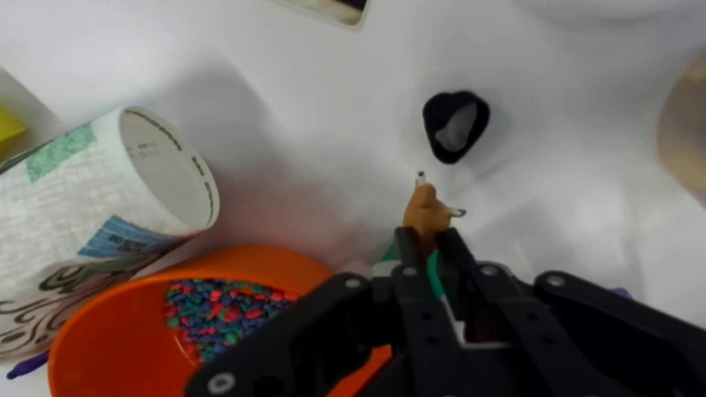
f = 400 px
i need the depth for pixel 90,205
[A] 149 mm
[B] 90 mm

[A] 149 mm

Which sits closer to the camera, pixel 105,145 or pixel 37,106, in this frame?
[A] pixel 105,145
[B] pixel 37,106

[A] pixel 105,145

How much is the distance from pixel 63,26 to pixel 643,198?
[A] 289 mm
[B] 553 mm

[A] 289 mm

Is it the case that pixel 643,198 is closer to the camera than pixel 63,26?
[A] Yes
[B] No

[B] No

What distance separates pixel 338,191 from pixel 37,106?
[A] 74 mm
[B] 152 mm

[B] 152 mm

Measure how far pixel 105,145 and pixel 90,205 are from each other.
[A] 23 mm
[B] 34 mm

[A] 23 mm

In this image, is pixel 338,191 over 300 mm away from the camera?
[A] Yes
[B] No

[B] No

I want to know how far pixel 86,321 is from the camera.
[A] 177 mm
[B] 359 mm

[A] 177 mm

